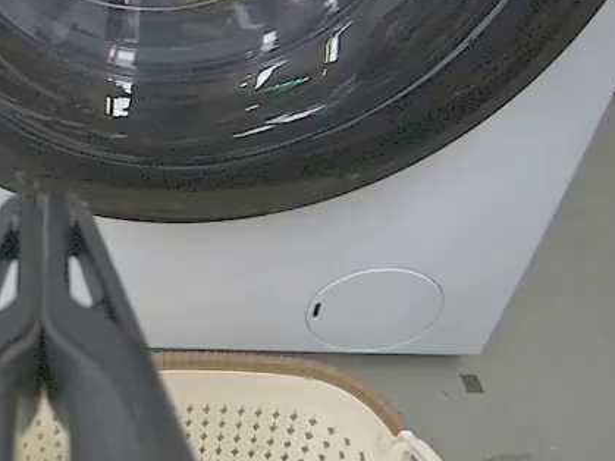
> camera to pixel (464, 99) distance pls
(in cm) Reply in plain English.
The range from the camera to pixel (464, 99) is 47.6 centimeters.
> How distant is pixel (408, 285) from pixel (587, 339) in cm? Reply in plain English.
Straight-line distance, pixel (587, 339) to pixel (408, 285): 25.7 centimeters.
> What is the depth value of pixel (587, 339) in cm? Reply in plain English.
Relative to the camera, pixel (587, 339) sits at a depth of 83.4 centimeters.
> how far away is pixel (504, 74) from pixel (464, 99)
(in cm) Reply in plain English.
From pixel (464, 99) to pixel (504, 74) it is 2.5 centimeters.
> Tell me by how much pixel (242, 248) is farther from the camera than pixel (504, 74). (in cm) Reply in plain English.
The extra depth of pixel (242, 248) over pixel (504, 74) is 13.4 centimeters.
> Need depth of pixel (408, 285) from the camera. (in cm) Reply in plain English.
From where the picture was taken, pixel (408, 285) is about 66.4 centimeters away.
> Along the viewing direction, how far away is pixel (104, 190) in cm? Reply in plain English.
Pixel (104, 190) is at a depth of 48.0 centimeters.
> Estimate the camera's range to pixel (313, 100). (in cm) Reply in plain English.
From the look of it, pixel (313, 100) is 47.0 centimeters from the camera.
